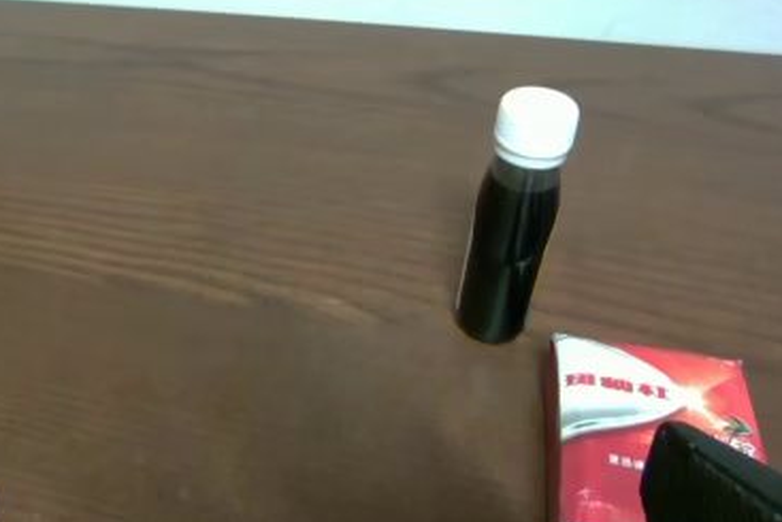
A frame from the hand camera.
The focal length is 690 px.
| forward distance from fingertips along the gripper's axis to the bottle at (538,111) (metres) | 0.173 |
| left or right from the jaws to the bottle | right |
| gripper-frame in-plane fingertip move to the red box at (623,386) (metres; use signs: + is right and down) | +0.121, +0.098 |
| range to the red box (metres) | 0.257 |
